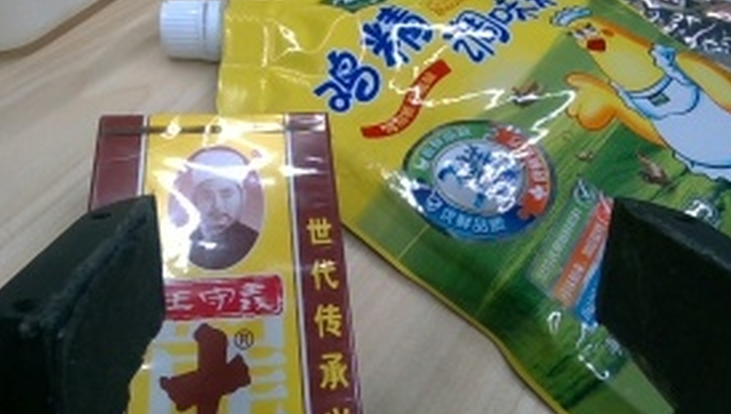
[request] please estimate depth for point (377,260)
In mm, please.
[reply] 169 mm
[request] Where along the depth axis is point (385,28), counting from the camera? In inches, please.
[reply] 7.7 in
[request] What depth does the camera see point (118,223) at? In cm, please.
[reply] 8.0 cm
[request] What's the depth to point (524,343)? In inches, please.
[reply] 5.9 in
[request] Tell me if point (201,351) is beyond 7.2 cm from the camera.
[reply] yes
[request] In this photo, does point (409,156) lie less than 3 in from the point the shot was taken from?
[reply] no
